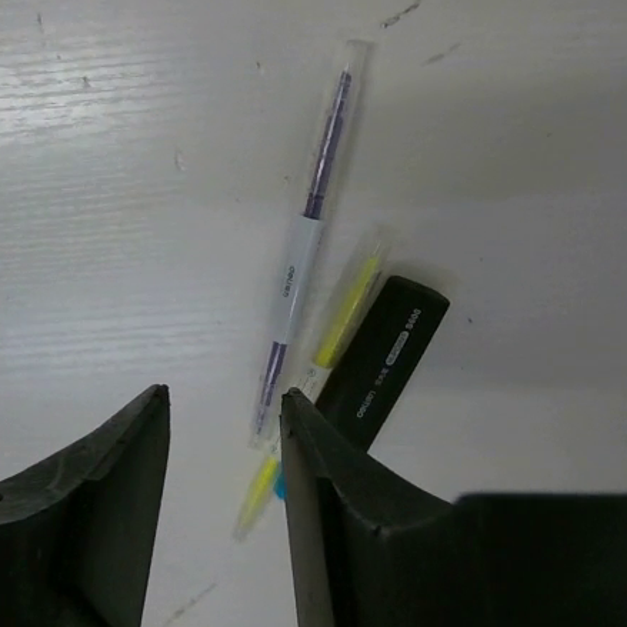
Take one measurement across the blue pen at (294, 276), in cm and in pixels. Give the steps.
True size ≈ 15.3 cm
Endpoints: (254, 438), (354, 42)
Size in the image = √((354 − 254)² + (438 − 42)²) = 408 px
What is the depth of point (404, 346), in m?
0.202
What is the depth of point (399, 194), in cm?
18.9
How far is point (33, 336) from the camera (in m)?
0.224
